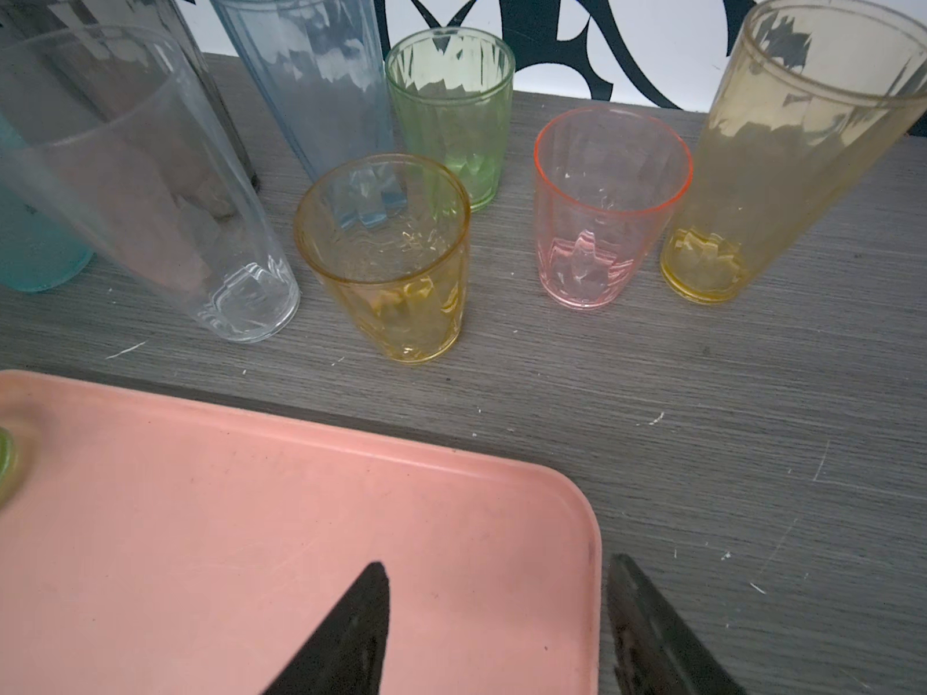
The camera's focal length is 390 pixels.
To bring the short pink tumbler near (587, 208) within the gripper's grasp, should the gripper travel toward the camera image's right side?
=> Yes
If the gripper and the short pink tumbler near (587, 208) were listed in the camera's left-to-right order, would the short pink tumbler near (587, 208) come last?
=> Yes
